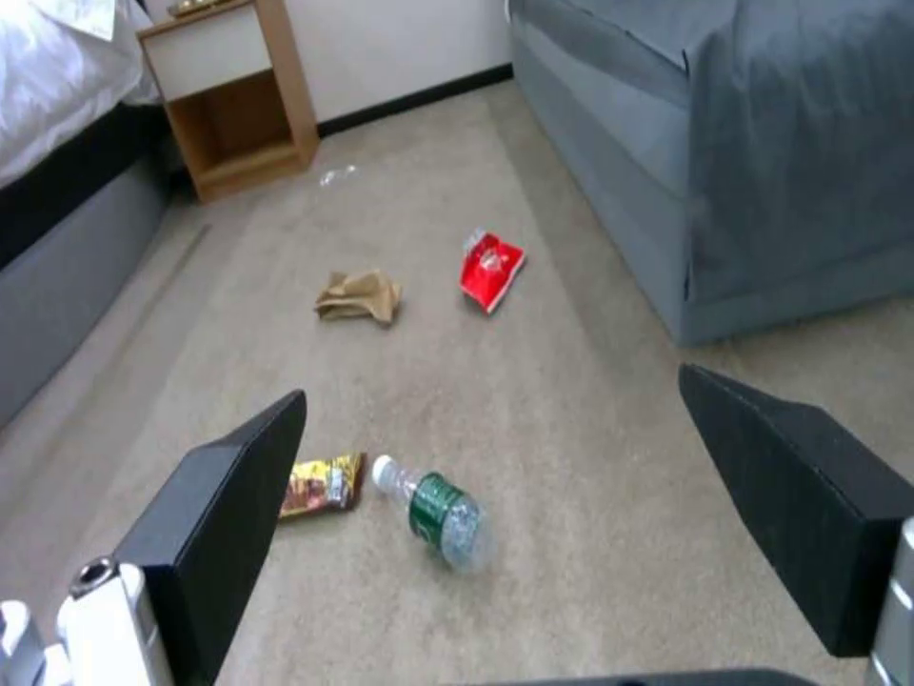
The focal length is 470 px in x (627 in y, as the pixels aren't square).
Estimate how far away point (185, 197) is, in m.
1.799
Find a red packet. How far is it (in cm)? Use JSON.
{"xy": [493, 260], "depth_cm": 88.3}
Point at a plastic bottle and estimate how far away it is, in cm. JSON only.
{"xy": [448, 520], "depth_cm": 48.7}
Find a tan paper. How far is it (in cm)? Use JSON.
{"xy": [360, 293], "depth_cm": 89.6}
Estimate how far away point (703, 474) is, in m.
0.530
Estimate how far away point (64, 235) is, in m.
1.146
